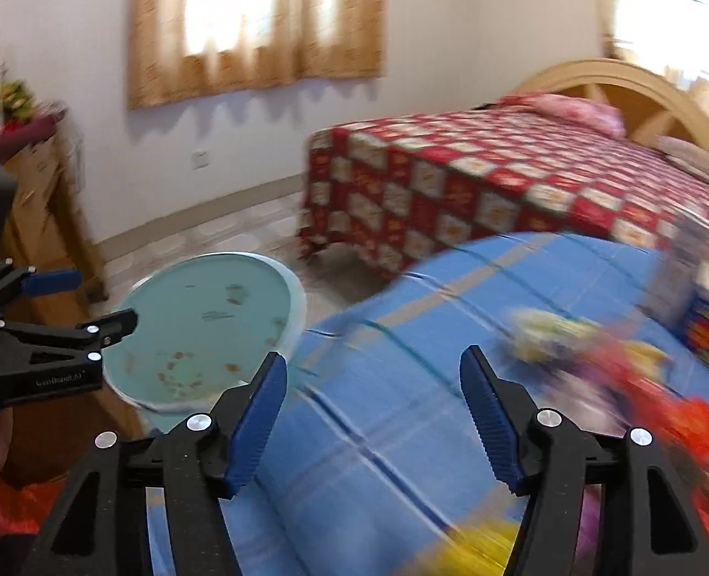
the spot at pixel <476, 299> further from lens than the spot at pixel <463, 99>
Answer: no
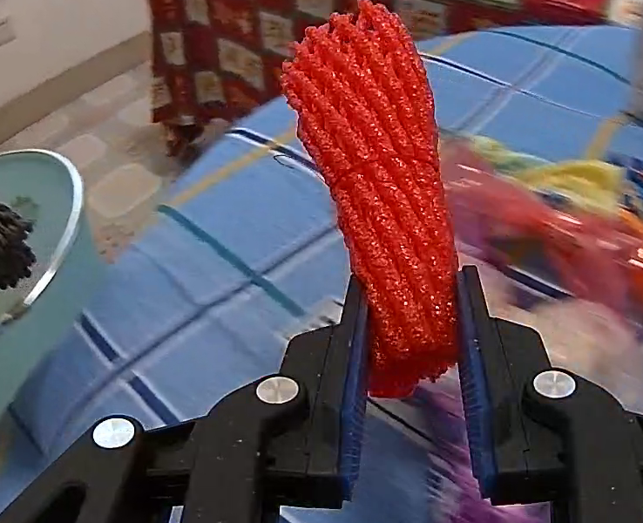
the spot at pixel <486, 259> further from lens than the spot at pixel <287, 189>
Answer: no
